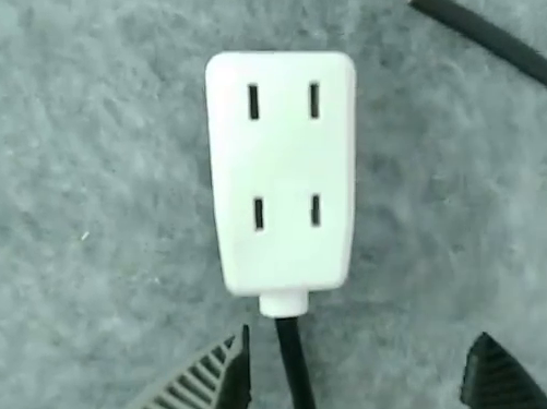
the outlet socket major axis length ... 5.8 cm
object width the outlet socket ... 3.0 cm
